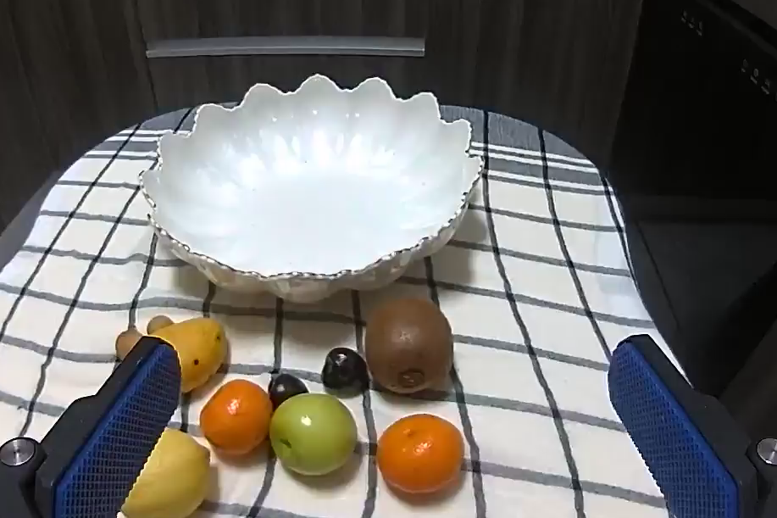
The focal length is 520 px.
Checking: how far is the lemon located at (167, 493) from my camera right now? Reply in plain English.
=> That's 21.4 cm.
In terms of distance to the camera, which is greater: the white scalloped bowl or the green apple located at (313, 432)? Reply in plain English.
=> The white scalloped bowl is further.
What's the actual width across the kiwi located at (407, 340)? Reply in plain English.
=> Maybe 5.4 cm.
